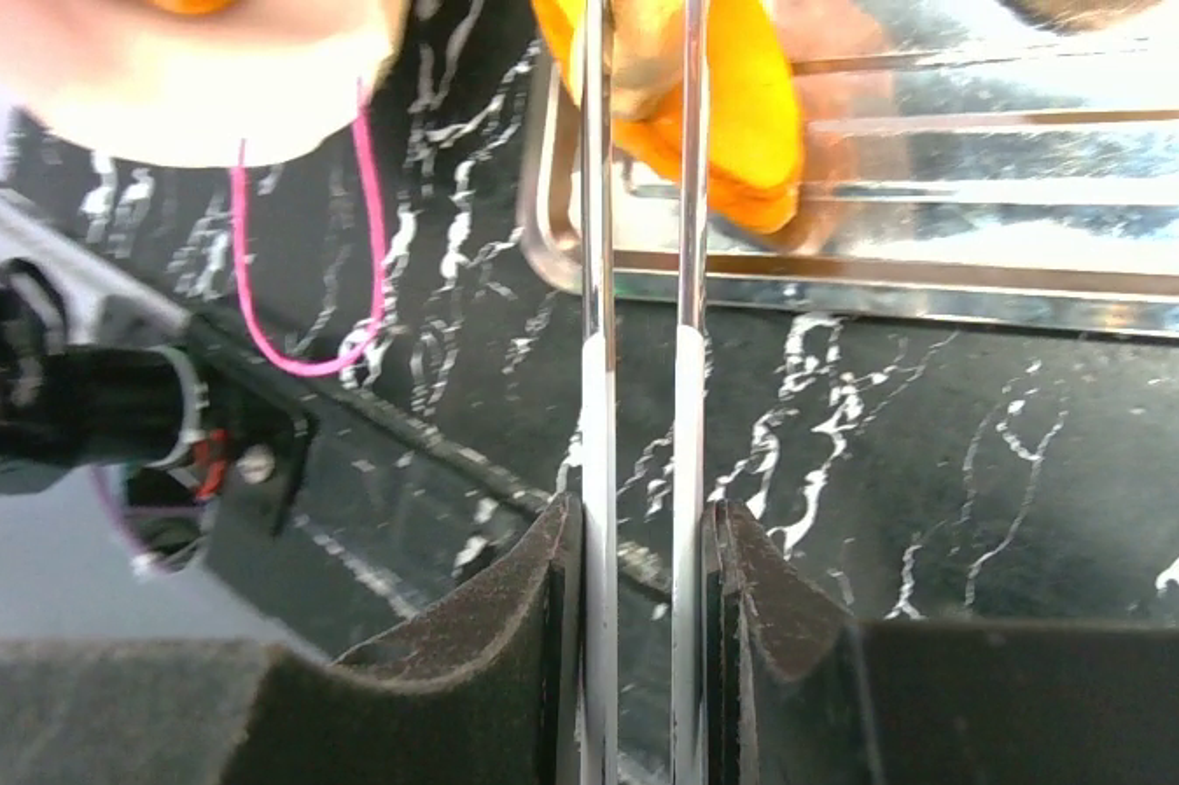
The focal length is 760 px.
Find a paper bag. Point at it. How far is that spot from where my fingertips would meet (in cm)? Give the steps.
Where the fingertips would meet: at (651, 515), depth ≈ 14.9 cm
Paper bag: at (160, 86), depth ≈ 31.7 cm
Forward = object depth - fingertip depth = 31.7 - 14.9 = 16.8 cm
Right of the fingertips ≈ -21.8 cm
Down from the fingertips ≈ -16.1 cm
Total distance = √(forward² + right² + down²) = √(16.8² + (-21.8)² + (-16.1)²) = 31.9 cm
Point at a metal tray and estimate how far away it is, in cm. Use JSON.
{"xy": [1153, 175], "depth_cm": 22.0}
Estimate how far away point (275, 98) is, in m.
0.320
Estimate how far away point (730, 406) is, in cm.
28.1
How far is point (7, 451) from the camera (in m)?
0.317
